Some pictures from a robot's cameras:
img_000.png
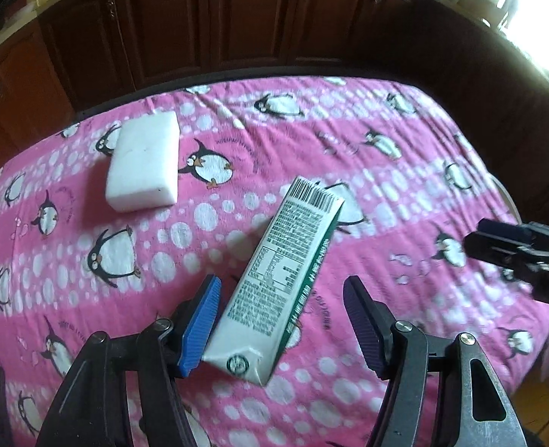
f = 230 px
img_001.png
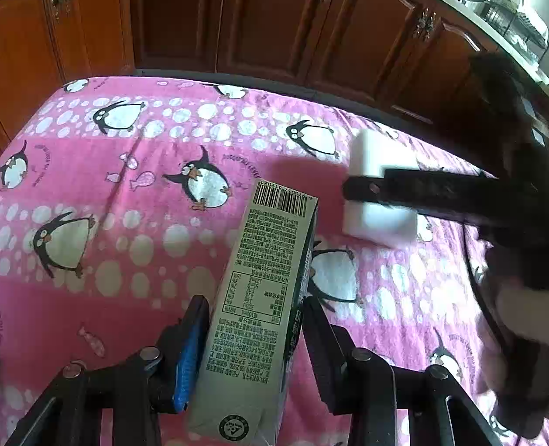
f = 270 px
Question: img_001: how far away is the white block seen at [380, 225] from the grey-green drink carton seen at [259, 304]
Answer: 0.124 meters

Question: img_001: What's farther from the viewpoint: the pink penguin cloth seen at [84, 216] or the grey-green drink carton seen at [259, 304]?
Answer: The pink penguin cloth

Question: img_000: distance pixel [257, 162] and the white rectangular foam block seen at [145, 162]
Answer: 0.100 meters

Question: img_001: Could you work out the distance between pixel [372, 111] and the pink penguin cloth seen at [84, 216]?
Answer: 1.358 meters

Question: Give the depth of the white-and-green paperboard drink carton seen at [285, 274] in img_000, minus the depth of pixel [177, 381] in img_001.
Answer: 0.053 meters

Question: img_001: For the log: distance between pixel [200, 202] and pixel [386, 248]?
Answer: 0.152 meters

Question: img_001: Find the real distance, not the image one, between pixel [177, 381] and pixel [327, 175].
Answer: 0.203 meters

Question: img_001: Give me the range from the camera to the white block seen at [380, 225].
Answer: 0.186 meters

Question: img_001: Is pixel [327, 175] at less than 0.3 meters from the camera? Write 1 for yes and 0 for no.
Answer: 1

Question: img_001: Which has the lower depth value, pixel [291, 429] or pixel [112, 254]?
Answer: Pixel [291, 429]

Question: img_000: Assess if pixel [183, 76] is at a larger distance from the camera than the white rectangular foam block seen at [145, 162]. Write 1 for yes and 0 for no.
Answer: 1

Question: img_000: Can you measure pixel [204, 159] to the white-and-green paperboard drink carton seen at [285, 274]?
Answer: 0.140 meters

